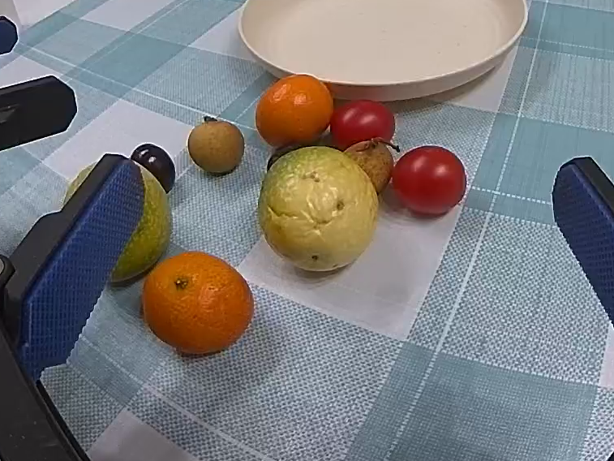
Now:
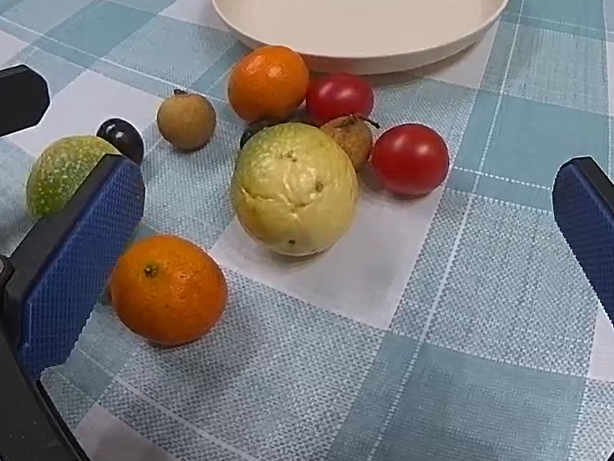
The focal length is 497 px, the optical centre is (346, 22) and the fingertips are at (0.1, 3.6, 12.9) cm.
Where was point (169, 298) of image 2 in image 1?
[197, 309]
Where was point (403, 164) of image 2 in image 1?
[422, 184]
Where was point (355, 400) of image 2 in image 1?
[372, 406]
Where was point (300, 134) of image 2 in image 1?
[323, 156]
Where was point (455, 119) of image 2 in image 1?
[474, 142]
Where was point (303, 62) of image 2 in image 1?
[327, 89]
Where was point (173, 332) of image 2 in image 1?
[200, 341]
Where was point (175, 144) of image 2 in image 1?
[205, 169]
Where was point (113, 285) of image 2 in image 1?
[143, 296]
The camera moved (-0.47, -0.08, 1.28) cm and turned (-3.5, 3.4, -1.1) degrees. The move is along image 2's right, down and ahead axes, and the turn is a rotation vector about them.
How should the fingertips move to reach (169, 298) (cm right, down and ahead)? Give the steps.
Same point in image 1: (197, 309)
Lens distortion: noticeable, but triangulation still works here
Without the rotation = (197, 309) rotated by (3.5, -3.4, 1.1) degrees = (165, 272)
Disparity in y = 272 - 298 = -26 px
Pixels from centre = 272 - 22 = 250 px
Depth = (focal length × move down - pixels from centre × move ahead) / disparity = (497 × (-0.08) - 250 × 1.28) / (-26) = (-39.76 - 320) / (-26) = -359.76 / (-26) = 13.8 cm
Right of the camera ≈ -5.8 cm
Down from the camera ≈ 9.1 cm
From the fingertips = (right, down, depth) - fingertips = (-5.8, 9.1, 13.8) - (0.1, 3.6, 12.9) = (-5.9, 5.5, 0.9) cm
If I closed now, would that point be between the fingertips? no
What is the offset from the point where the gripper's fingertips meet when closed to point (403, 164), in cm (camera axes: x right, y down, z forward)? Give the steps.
Same point in image 1: (422, 184)
Lens distortion: too large to triangulate
Estimated depth ≈ 20.4 cm
Right of the camera ≈ 2.4 cm
Down from the camera ≈ 6.0 cm
From the fingertips = (right, down, depth) - fingertips = (2.4, 6.0, 20.4) - (0.1, 3.6, 12.9) = (2.3, 2.4, 7.5) cm
If I closed now, would that point be between the fingertips? no
